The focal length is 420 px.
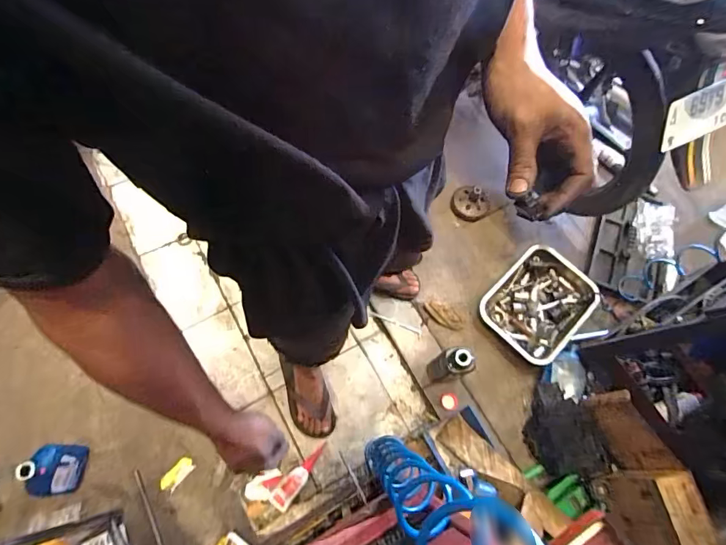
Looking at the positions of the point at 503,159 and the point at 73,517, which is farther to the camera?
the point at 503,159

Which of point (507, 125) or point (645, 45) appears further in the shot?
point (645, 45)

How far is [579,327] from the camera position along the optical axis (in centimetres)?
126.0

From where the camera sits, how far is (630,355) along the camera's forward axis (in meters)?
1.15

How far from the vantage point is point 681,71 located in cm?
89.6

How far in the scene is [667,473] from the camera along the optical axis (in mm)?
915

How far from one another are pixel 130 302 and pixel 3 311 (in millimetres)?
1285

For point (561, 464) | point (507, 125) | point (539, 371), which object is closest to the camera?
point (507, 125)

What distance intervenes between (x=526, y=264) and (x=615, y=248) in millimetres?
321

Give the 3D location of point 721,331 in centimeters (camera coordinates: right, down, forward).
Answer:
(73.1, 12.0, 86.5)

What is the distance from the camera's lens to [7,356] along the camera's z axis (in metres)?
1.21

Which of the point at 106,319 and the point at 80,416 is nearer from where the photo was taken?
the point at 106,319

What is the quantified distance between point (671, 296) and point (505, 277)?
453 millimetres

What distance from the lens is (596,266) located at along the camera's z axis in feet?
4.51

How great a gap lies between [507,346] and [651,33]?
2.806ft

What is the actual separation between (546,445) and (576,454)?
0.241ft

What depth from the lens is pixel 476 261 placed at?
1.39 m

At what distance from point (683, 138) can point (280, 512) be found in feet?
4.29

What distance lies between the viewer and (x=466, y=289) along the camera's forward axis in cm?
134.9

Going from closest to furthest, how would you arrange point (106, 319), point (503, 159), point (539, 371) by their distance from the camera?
1. point (106, 319)
2. point (539, 371)
3. point (503, 159)

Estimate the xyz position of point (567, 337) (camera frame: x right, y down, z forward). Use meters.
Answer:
(0.607, 0.193, 1.259)

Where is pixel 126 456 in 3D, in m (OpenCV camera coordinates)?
(-0.632, 0.493, 1.135)

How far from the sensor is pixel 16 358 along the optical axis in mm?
1200
